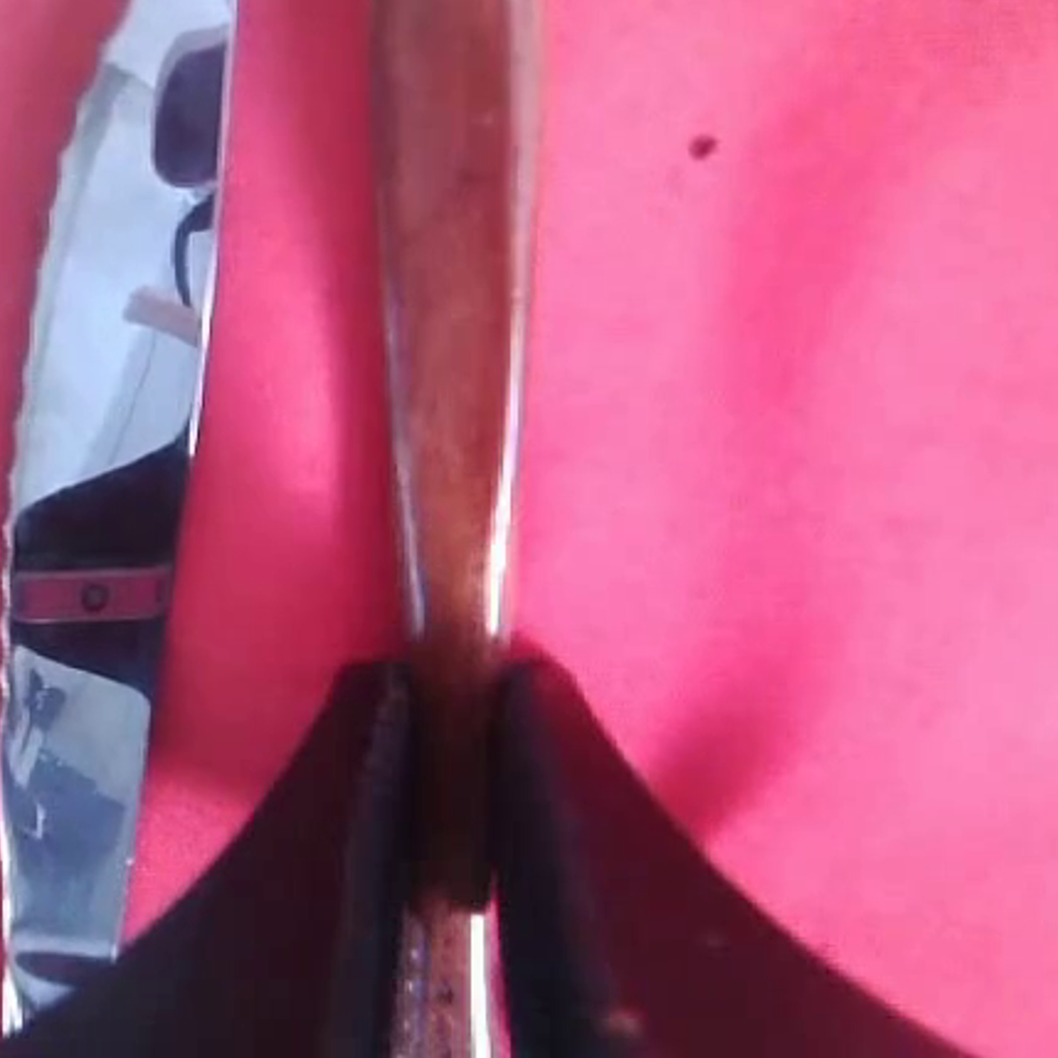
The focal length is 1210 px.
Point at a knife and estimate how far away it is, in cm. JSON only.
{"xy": [107, 516], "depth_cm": 11.2}
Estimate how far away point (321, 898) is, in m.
0.076
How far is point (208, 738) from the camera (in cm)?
11.7
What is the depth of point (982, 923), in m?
0.122
